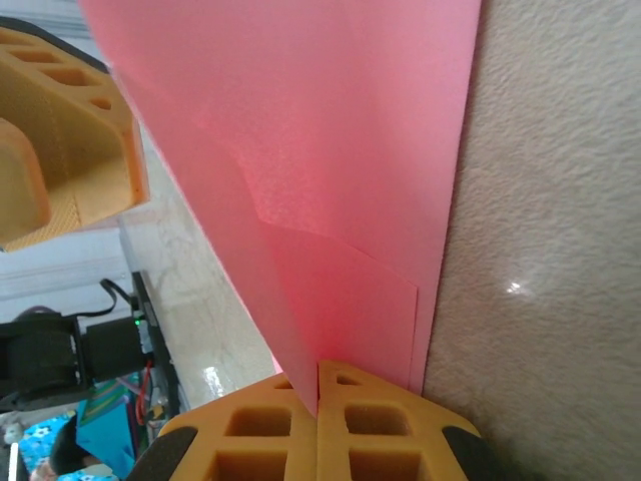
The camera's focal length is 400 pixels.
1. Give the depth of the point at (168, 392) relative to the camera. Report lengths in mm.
Approximately 376 mm.
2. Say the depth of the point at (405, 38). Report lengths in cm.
The camera is 6.1 cm from the point at (405, 38).
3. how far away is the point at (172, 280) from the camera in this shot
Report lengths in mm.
It's about 302 mm away.
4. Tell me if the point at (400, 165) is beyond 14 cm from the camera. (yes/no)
no
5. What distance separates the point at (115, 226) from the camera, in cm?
It's 69.3 cm away.
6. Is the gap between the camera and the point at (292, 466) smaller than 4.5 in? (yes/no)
yes
